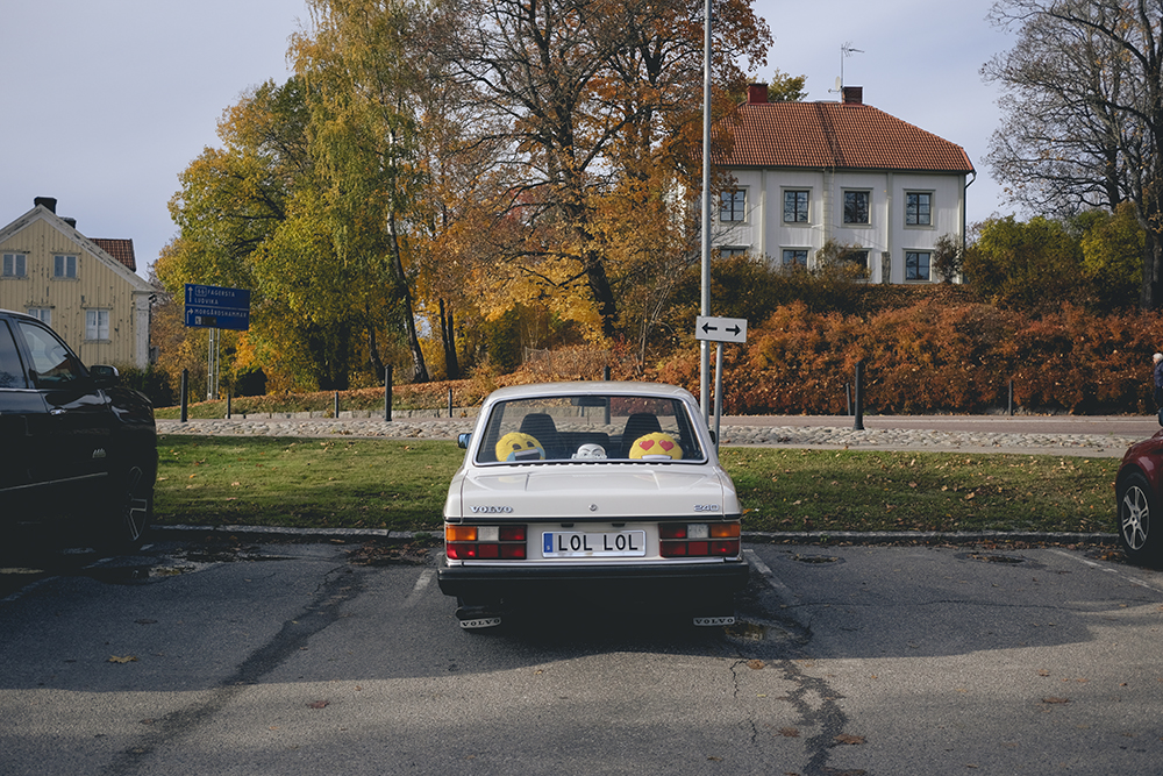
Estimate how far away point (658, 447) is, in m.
6.053
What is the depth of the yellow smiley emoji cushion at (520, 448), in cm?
602.3
